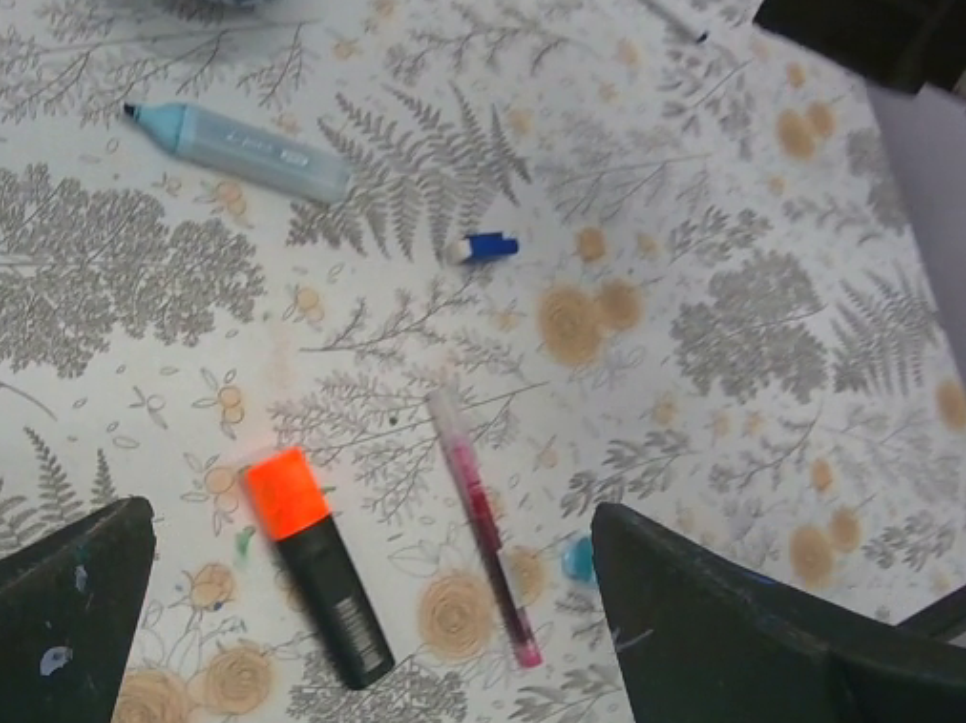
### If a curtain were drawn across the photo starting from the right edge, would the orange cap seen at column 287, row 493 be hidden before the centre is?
no

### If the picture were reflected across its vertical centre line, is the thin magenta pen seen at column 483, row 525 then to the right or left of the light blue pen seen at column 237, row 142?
left

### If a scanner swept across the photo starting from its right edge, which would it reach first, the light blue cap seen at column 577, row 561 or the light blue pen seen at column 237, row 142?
the light blue cap

